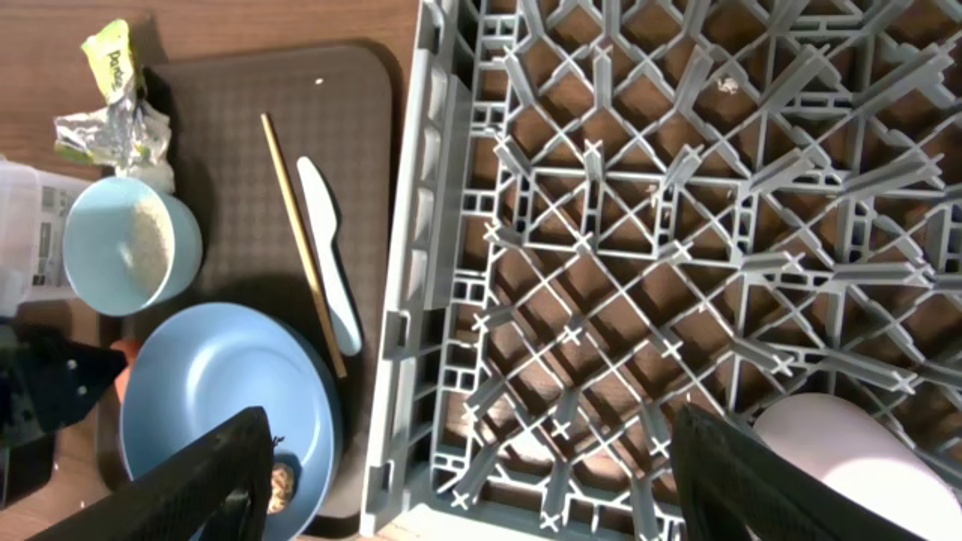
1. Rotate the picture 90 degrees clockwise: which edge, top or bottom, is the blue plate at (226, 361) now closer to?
top
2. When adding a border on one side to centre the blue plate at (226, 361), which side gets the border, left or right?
left
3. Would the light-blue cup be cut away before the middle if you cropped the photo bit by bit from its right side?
no
